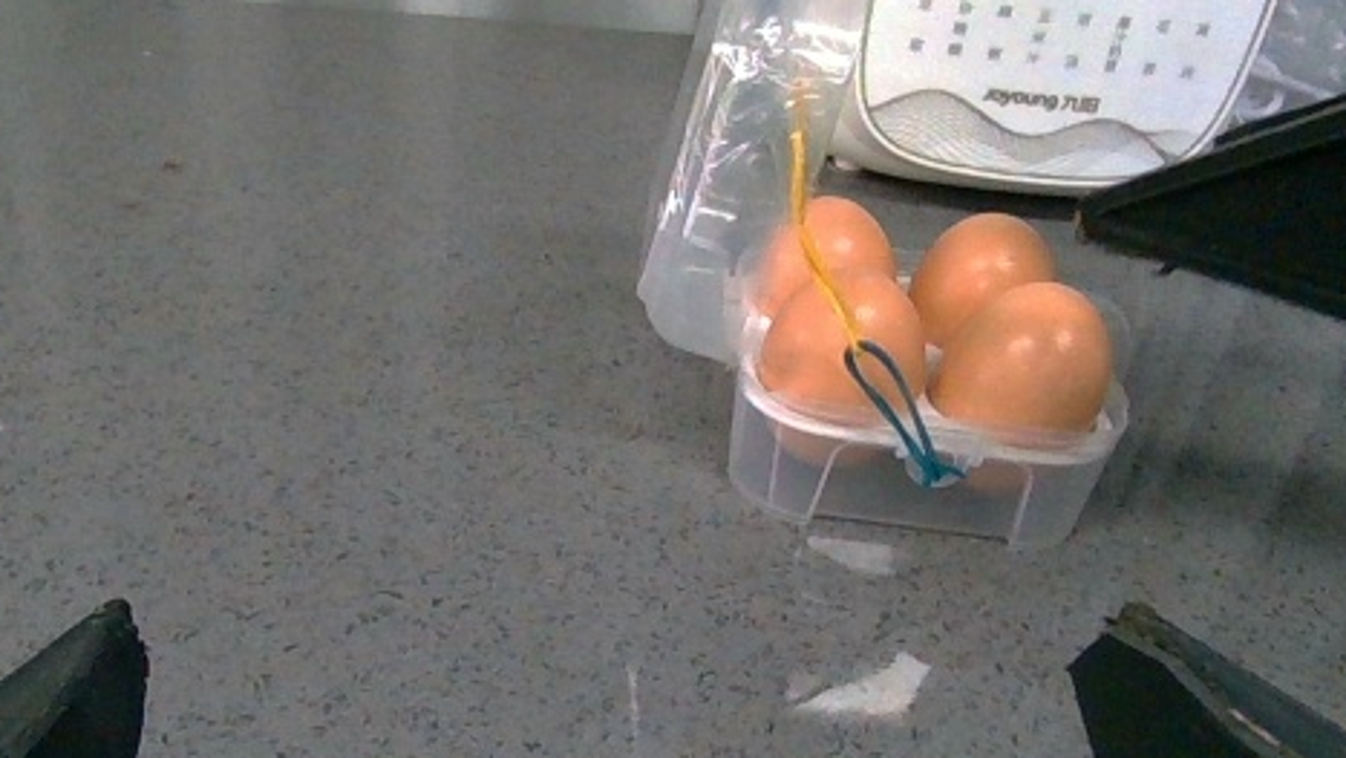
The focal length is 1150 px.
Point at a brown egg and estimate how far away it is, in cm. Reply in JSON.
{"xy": [1024, 364], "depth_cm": 29.0}
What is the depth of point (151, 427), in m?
0.339
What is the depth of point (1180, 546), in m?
0.316
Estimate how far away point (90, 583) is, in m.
0.280
